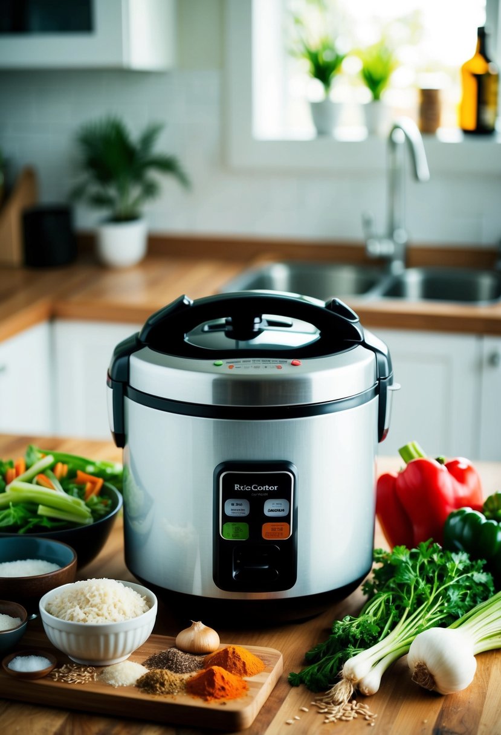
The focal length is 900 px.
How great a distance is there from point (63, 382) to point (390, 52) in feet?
4.84

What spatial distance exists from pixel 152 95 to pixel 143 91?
34 millimetres

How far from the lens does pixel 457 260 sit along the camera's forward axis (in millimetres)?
2914

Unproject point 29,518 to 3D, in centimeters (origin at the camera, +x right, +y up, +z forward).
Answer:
(-27, -19, 111)

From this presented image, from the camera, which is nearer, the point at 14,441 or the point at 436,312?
the point at 14,441

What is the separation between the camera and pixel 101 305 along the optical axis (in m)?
2.51

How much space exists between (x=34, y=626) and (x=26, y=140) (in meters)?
2.53

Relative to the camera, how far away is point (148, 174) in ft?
10.2

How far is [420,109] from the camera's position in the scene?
114 inches

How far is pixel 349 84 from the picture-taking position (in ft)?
9.96

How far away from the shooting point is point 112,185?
10.3 feet

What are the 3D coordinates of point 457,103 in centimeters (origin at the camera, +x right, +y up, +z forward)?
(68, 87, 296)

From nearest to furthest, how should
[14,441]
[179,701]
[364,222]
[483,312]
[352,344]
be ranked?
[179,701] < [352,344] < [14,441] < [483,312] < [364,222]

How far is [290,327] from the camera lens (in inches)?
42.1

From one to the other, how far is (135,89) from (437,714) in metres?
2.60

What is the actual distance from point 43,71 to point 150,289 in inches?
39.1

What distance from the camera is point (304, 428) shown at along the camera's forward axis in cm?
94

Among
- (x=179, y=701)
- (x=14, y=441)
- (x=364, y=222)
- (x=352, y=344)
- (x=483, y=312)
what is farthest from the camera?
(x=364, y=222)

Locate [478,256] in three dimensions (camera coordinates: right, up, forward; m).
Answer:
(0.73, 0.35, 2.89)

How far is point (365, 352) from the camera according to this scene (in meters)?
1.00

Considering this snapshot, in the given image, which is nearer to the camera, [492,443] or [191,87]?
[492,443]

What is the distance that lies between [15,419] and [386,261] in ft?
4.10

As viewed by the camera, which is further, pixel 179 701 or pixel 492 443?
pixel 492 443
